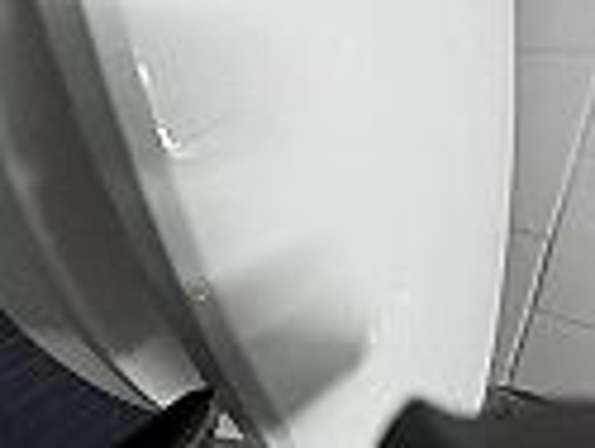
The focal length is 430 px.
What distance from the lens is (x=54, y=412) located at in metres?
0.663

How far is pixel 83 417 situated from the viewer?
716 millimetres

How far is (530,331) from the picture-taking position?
1.588 ft

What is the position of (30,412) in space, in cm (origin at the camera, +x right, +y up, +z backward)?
(-41.2, -29.1, -62.6)

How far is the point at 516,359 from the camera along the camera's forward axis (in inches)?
19.37

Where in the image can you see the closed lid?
(330, 178)

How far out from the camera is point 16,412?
60.6 centimetres

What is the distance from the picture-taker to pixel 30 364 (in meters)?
0.610

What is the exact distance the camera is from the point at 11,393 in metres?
0.594

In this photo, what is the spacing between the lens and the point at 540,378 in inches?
20.04
